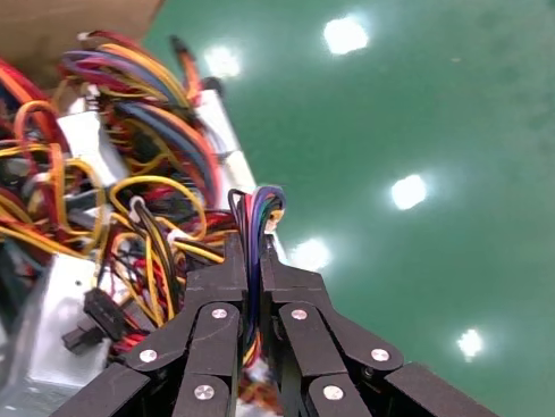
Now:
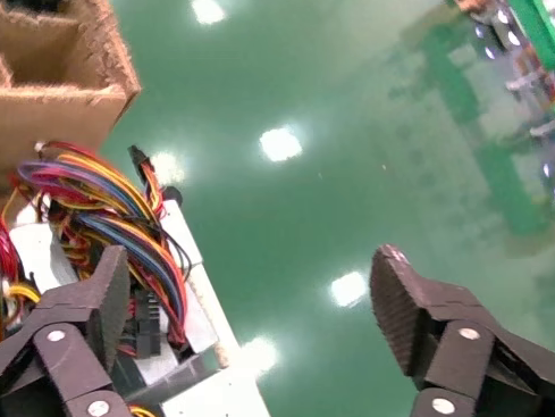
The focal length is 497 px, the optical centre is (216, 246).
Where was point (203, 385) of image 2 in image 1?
hidden
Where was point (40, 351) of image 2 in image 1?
on the gripper
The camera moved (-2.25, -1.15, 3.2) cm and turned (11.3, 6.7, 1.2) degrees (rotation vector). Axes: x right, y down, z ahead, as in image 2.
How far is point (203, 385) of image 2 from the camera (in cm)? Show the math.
Match in image 1: hidden, so can't triangulate
Depth by eye ≈ 39.6 cm
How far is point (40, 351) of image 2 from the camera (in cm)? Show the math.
Match in image 1: it moves with the camera, so can't triangulate
Depth by eye ≈ 10.4 cm
